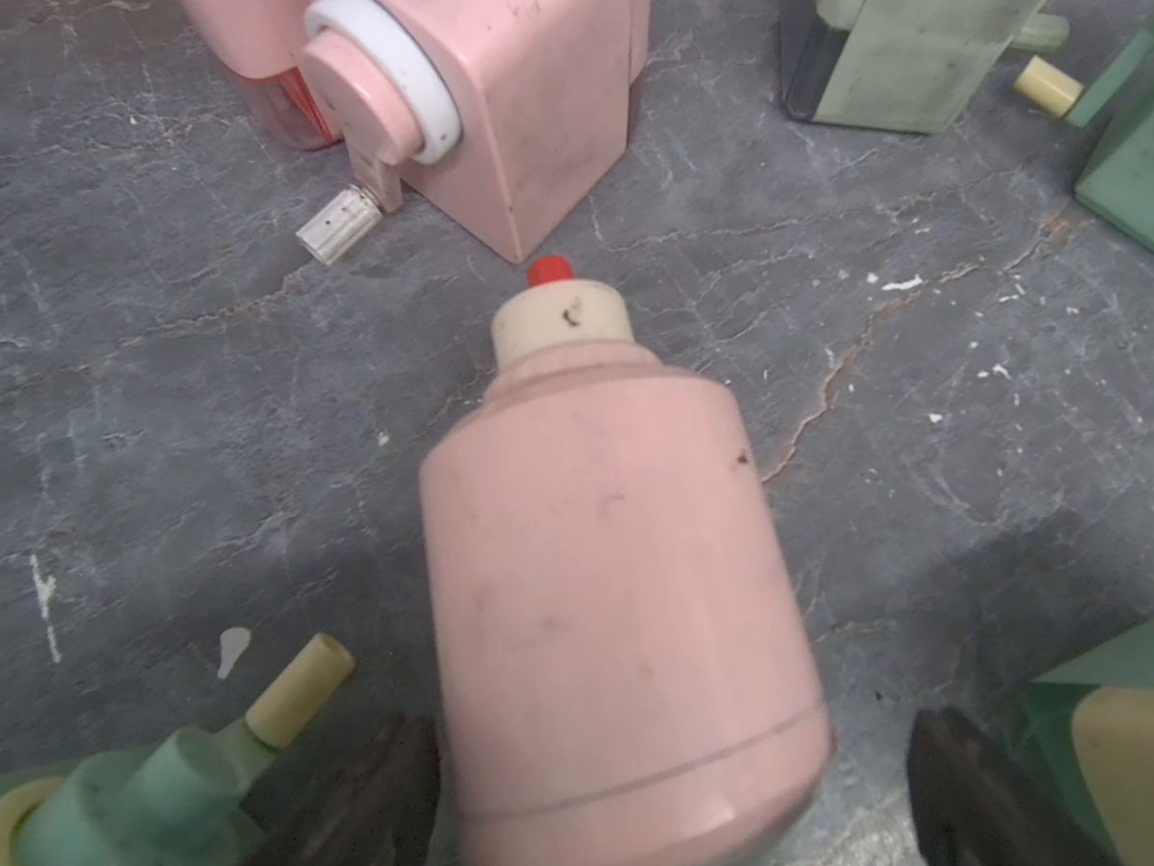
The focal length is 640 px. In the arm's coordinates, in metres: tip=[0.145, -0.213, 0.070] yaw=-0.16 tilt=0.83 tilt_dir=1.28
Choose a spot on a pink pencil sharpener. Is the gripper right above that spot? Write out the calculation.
Pink pencil sharpener: at (611, 638)
Where the gripper would land: (670, 735)
Gap right in the image ≈ -0.010 m
Gap up in the image ≈ 0.013 m
Image right, in the arm's axes = (cos(yaw), sin(yaw)) = (cos(-0.16), sin(-0.16)) = (0.987, -0.159)
Image up, in the arm's axes = (-sin(yaw), cos(yaw)) = (0.159, 0.987)
Move = gap right · image right + gap up · image up = -0.010 · (0.987, -0.159) + 0.013 · (0.159, 0.987) = (-0.008, 0.014) m
Goal = tip + move = (0.145, -0.213) + (-0.008, 0.014) = (0.137, -0.199) m
Distance to move = √((-0.008)² + 0.014²) = 0.016 m
Lined up (within 0.02 m)? 0.016 < 0.02, so yes
